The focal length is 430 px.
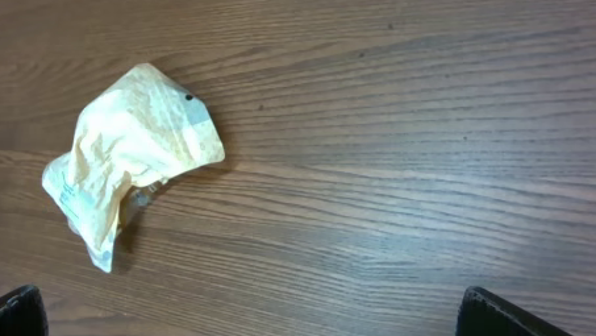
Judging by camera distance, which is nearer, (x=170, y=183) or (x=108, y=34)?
(x=170, y=183)

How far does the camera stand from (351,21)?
40.8 cm

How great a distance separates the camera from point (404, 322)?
344 mm

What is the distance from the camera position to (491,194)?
344 mm

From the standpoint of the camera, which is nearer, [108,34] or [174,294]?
[174,294]

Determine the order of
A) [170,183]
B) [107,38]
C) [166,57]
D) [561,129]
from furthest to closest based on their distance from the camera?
[107,38] > [166,57] > [170,183] > [561,129]

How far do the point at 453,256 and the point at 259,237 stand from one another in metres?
0.16

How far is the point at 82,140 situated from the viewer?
0.39 m

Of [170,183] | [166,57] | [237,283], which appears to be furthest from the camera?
[166,57]

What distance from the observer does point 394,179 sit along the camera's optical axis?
1.204 feet

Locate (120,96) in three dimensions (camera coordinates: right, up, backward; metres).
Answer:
(-0.169, 0.067, -0.387)

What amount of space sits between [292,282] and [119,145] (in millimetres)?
203

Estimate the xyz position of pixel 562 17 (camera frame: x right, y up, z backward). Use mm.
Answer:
(206, 118, -355)

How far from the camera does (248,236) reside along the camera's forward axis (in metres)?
0.39

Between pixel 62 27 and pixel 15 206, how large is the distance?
242 mm

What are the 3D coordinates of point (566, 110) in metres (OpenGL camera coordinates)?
(0.199, 0.044, -0.341)

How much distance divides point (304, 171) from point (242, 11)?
0.19 m

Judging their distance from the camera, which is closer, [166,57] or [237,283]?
[237,283]

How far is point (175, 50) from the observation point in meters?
0.46

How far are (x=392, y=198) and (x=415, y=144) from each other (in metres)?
0.05

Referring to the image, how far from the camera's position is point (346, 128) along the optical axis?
1.272 feet

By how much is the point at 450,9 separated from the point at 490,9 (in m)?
0.03

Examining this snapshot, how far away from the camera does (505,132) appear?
0.35 metres
